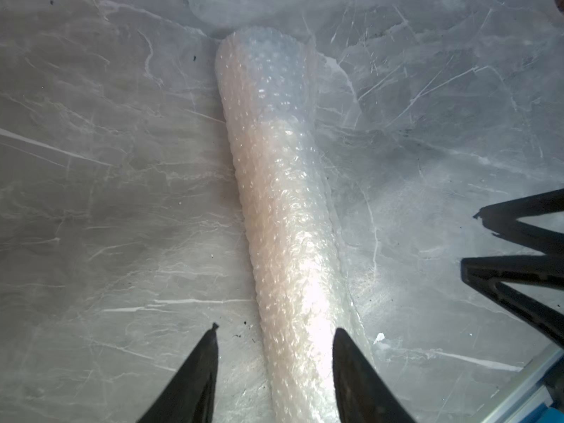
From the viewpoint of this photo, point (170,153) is 21.0 cm away.
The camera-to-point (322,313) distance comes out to 16.6 cm.
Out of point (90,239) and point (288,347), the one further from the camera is point (90,239).
